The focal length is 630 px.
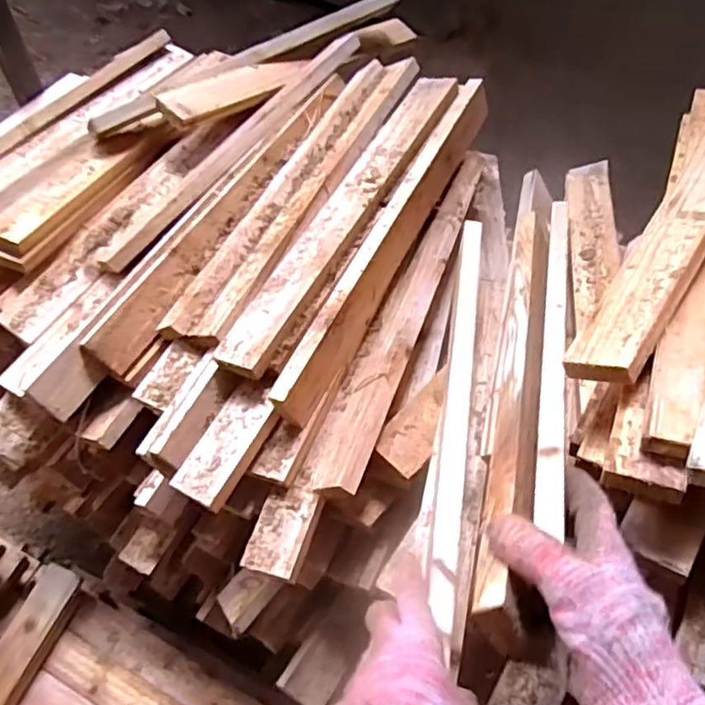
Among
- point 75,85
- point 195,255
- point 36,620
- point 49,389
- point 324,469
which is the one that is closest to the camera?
point 324,469

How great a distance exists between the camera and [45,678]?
835 mm

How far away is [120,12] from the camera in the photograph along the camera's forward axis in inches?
87.06

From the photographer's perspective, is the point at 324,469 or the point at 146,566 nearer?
the point at 324,469

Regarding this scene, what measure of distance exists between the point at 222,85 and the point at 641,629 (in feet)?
2.664

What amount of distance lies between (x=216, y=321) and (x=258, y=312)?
49 mm

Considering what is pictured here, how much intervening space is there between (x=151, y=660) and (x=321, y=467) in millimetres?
461

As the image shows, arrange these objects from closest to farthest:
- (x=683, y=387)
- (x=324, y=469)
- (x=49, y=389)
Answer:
(x=683, y=387), (x=324, y=469), (x=49, y=389)

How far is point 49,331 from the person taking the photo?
2.447ft

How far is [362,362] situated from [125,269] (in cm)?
30.4

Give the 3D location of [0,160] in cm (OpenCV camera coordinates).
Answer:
(-49.2, -26.8, 90.5)

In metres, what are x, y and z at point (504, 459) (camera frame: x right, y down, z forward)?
(0.108, 0.075, 0.438)

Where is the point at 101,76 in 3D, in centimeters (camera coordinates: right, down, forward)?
(-41.0, -45.1, 105.8)

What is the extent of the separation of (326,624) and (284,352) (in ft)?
0.998

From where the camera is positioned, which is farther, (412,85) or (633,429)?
(412,85)

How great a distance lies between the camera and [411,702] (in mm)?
361

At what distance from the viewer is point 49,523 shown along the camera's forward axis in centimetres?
127.7

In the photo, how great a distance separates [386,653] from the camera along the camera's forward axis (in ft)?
1.323

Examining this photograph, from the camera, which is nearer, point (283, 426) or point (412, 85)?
point (283, 426)

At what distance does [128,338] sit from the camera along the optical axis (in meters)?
0.694

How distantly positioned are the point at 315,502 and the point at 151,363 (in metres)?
0.245

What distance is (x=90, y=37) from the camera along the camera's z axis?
214.3cm

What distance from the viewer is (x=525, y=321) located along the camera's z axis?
0.560 m
